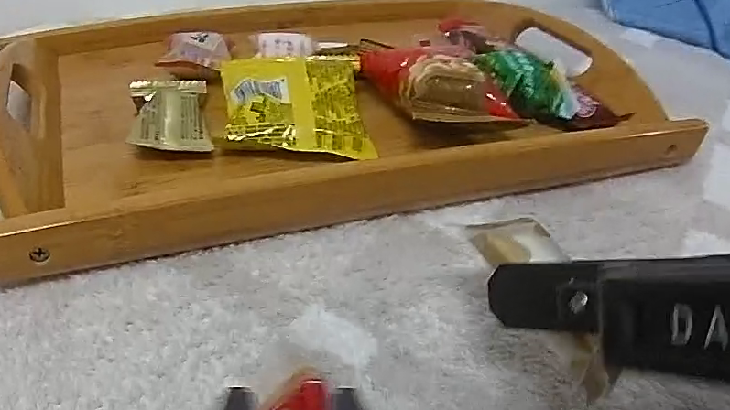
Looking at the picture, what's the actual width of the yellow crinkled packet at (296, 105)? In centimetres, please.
6.5 centimetres
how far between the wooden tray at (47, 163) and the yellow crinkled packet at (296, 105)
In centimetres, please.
12.5 centimetres
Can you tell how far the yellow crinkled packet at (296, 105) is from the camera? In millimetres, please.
337 millimetres
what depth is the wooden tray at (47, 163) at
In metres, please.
0.301 metres
